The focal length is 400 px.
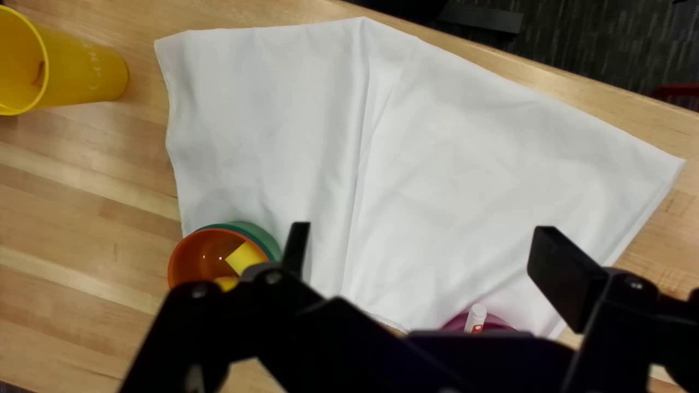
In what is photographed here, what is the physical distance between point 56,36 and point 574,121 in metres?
0.502

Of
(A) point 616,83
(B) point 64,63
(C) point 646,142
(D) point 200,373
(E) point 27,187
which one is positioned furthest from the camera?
(A) point 616,83

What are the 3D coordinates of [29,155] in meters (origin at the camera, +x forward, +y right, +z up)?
(0.483, -0.386, 0.050)

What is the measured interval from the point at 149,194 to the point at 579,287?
1.541ft

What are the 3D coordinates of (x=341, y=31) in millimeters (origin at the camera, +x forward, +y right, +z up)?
(411, -9, 170)

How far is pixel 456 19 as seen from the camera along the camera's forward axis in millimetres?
1291

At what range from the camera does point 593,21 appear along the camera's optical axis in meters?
1.282

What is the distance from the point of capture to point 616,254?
436mm

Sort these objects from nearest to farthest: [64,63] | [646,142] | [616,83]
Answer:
[64,63] → [646,142] → [616,83]

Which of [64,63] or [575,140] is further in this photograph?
[575,140]

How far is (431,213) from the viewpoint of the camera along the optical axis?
44.7cm

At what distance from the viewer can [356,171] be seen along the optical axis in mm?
441

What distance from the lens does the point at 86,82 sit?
1.273 ft

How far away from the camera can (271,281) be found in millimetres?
112

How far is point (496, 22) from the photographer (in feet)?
4.208

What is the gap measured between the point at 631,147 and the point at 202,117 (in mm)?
453

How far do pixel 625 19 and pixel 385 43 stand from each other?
126.9 cm

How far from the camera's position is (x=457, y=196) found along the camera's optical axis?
44.1cm

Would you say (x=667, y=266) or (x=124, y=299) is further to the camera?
(x=124, y=299)

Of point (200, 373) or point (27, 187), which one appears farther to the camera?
point (27, 187)

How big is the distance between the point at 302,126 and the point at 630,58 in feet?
4.379

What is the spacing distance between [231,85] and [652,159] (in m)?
0.445

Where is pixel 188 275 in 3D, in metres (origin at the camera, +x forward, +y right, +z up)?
(0.456, -0.184, -0.091)
